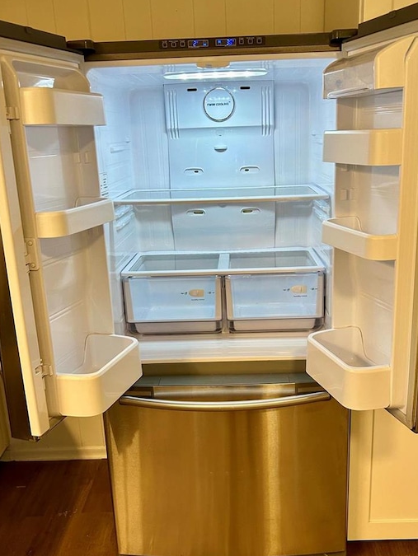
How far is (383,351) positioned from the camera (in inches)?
52.1

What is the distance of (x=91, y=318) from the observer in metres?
1.50

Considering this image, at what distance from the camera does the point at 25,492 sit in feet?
6.92

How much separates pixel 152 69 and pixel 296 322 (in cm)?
89

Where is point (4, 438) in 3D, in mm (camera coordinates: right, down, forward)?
(-842, 663, 2198)

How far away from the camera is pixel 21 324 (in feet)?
3.62

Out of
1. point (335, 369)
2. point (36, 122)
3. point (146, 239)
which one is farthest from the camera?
point (146, 239)

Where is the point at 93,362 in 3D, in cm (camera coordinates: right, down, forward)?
(-32, 23, 147)

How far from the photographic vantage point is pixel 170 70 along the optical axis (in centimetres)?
155

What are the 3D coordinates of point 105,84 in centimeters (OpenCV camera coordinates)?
(-31, -59, 161)

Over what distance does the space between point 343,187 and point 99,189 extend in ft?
2.17

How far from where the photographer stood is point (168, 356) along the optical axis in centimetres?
158

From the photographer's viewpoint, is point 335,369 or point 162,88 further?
point 162,88

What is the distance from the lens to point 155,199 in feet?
5.42

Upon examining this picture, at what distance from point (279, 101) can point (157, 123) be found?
42 centimetres

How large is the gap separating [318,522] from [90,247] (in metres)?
1.08

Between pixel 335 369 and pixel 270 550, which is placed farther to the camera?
pixel 270 550

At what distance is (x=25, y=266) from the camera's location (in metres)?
1.11

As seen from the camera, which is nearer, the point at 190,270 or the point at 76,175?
the point at 76,175

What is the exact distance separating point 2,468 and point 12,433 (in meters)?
1.25

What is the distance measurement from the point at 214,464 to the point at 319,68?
4.03ft

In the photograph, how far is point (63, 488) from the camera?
2126 mm

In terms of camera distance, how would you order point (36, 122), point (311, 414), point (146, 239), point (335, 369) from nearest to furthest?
point (36, 122) < point (335, 369) < point (311, 414) < point (146, 239)
